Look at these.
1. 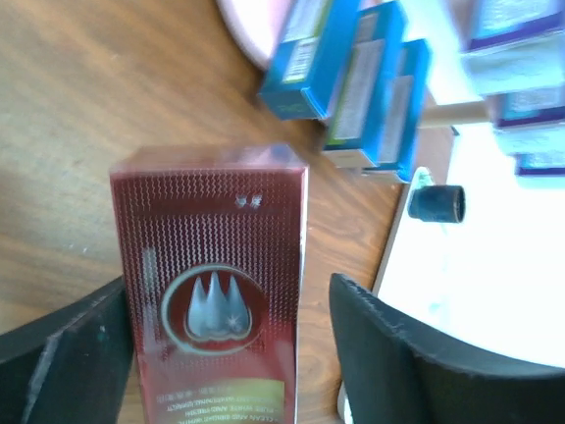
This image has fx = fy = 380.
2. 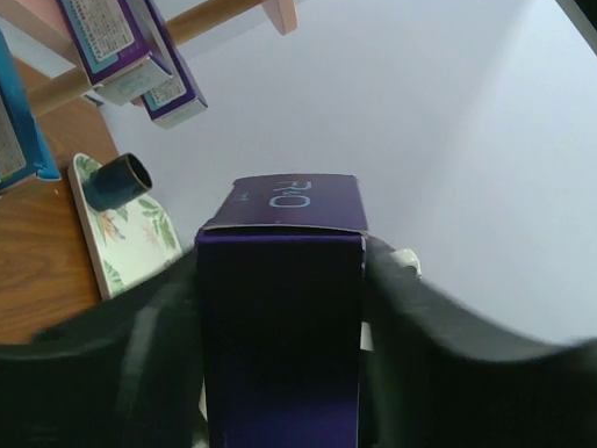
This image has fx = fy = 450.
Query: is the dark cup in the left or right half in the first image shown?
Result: right
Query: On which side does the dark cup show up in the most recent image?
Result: left
